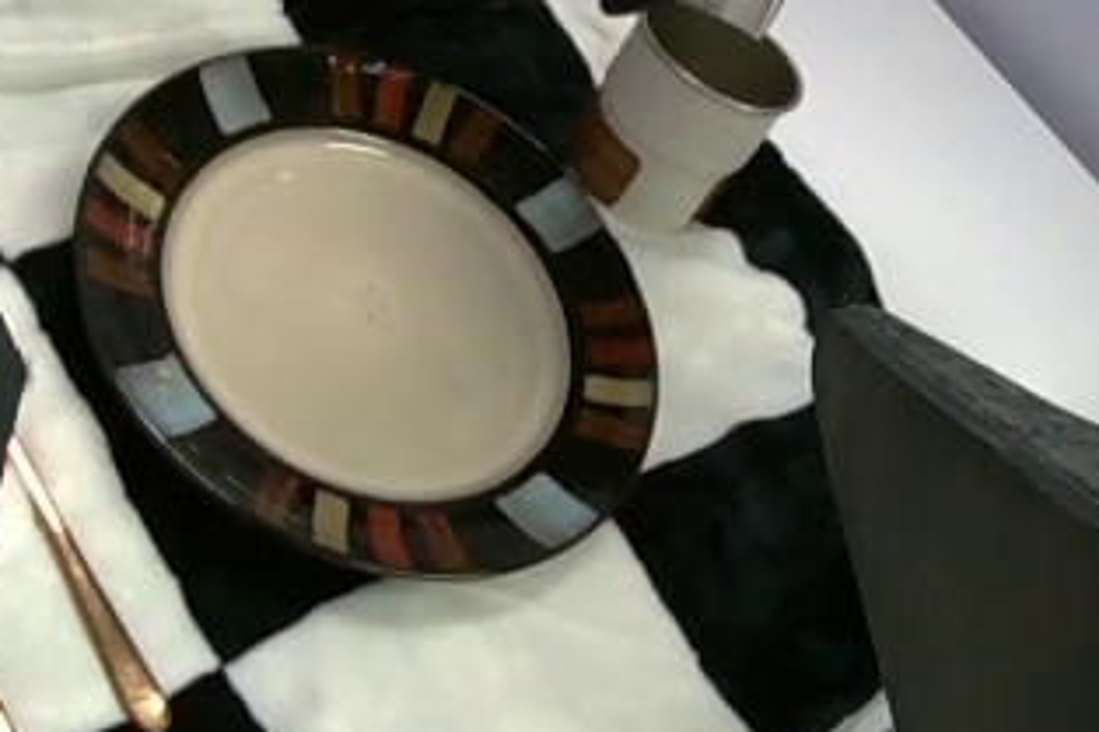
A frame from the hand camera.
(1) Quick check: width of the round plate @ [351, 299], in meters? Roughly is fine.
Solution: 0.22
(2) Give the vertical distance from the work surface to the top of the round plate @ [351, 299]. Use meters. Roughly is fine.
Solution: 0.03
